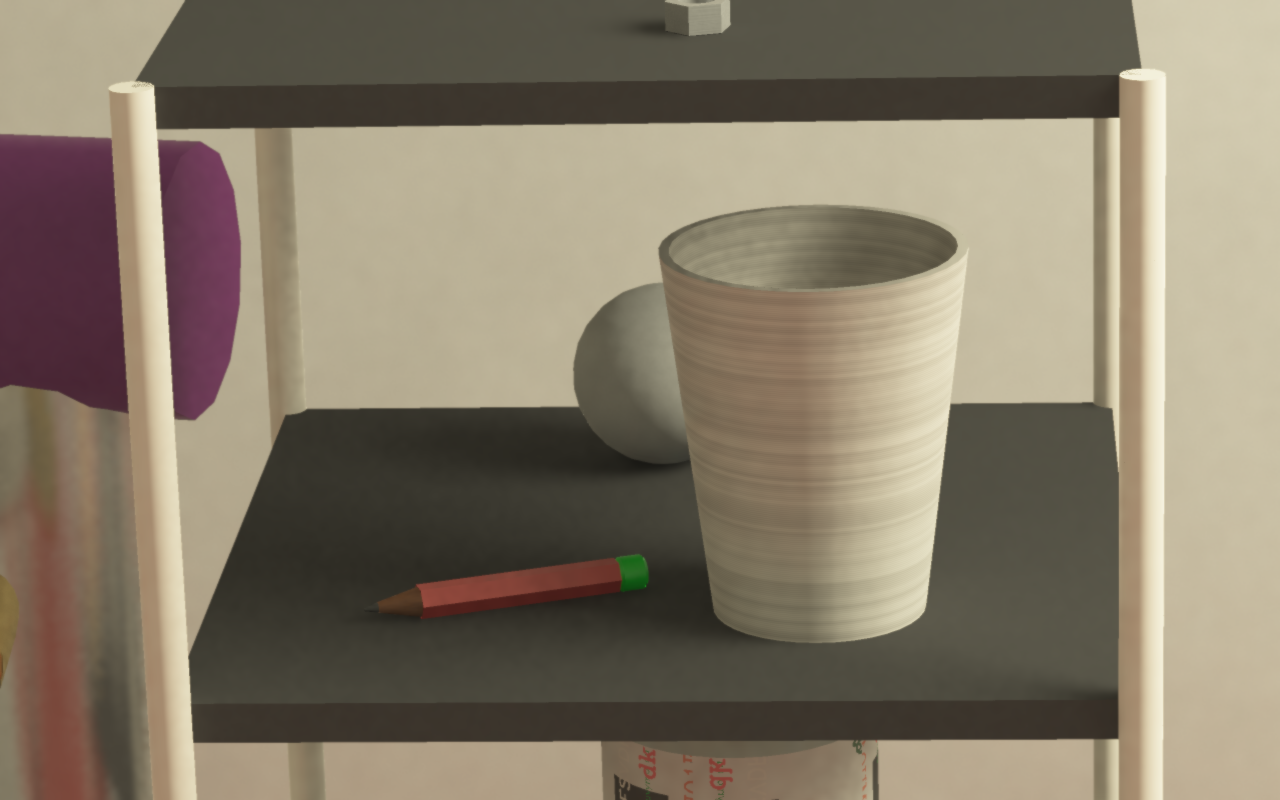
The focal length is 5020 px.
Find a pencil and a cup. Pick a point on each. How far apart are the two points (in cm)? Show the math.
Pencil: pixel (518, 588), depth ≈ 145.7 cm
Cup: pixel (816, 409), depth ≈ 139.5 cm
Difference in the image plane ≈ 9.9 cm
Depth difference = 145.7 - 139.5 = 6.2 cm
Straight-line distance = sqrt(difference in the image plane^2 + depth difference^2) = sqrt(9.9^2 + 6.2^2) = 11.7 cm
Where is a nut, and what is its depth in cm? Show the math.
Location: (697, 17)
Edge pixels: (665, 18), (729, 18)
Apparent size = 729 - 665 = 64 px
Real size ≈ 1.8 cm
Distance from the camera = focal length * real size / apparent size = 5020 * 1.8 / 64 = 141.2 cm
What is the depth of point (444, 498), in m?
1.55
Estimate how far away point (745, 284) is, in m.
1.46
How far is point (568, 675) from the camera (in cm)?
140.7
